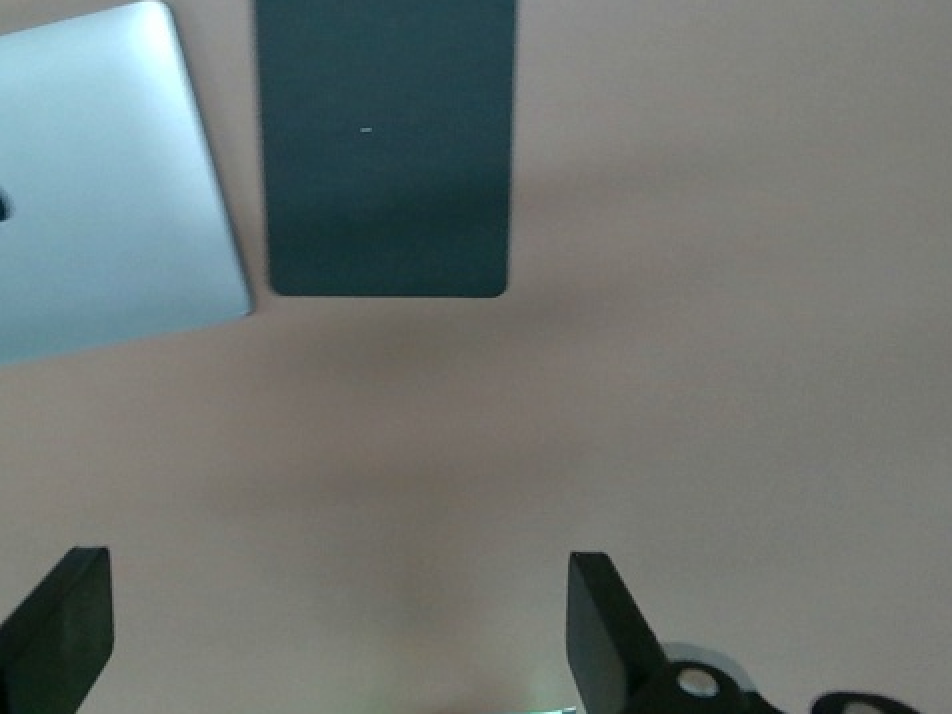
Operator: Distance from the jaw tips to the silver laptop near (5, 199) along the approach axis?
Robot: 34.9 cm
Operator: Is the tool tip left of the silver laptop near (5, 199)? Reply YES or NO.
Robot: NO
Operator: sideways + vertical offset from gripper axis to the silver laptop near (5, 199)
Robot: 24.3 cm to the left and 8.3 cm up
